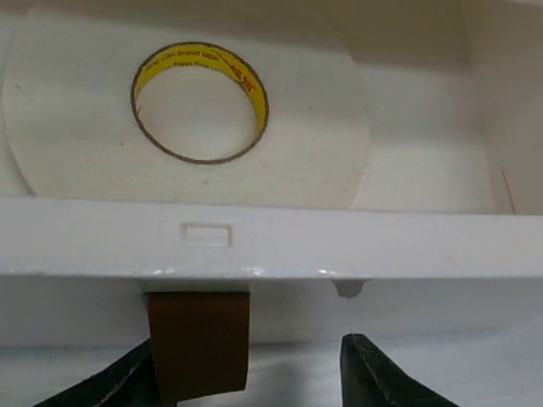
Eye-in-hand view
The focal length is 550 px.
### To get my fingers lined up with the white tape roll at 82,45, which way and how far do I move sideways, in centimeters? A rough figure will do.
About 6cm left.

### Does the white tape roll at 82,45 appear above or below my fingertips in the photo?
The white tape roll at 82,45 appears above the fingertips in the photo.

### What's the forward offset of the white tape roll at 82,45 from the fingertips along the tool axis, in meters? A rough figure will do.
0.09m or so.

